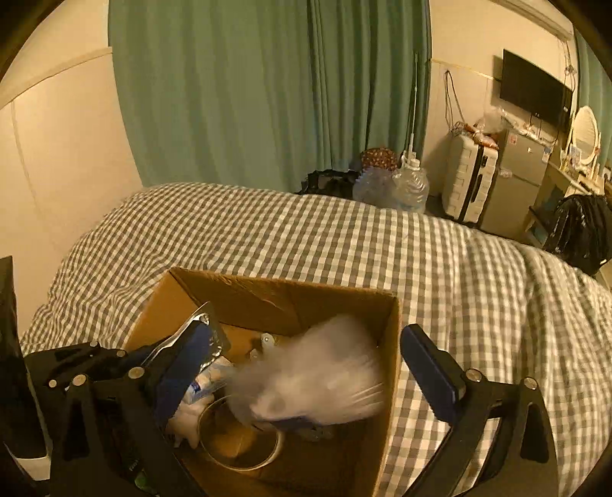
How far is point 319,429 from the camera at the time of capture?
170 millimetres

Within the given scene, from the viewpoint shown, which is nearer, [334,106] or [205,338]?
[205,338]

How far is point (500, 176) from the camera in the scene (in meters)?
1.080

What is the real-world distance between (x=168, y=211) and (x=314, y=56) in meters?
1.780

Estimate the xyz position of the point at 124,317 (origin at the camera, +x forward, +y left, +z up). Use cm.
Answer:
(24.7, 25.0, -8.5)

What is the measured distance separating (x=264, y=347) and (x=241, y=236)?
205mm

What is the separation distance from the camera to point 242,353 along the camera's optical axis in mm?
242

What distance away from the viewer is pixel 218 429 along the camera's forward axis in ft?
0.590

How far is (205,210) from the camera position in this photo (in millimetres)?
448

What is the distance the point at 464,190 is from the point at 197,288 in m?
1.623

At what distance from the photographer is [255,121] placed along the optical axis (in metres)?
1.065

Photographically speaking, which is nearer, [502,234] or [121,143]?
[121,143]

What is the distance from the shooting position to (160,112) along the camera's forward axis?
1.939ft

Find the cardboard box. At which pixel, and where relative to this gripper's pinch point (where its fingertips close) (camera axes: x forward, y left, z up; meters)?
[389,337], offset (0.029, -0.061, -0.023)

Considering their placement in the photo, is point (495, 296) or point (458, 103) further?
point (458, 103)

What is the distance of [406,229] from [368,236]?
2.53 inches

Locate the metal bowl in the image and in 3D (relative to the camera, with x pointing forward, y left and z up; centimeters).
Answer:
[237,439], at (17.5, 6.7, -18.2)

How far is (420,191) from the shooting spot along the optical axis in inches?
48.34

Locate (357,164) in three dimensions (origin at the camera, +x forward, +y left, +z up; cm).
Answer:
(197.7, -47.2, 82.0)
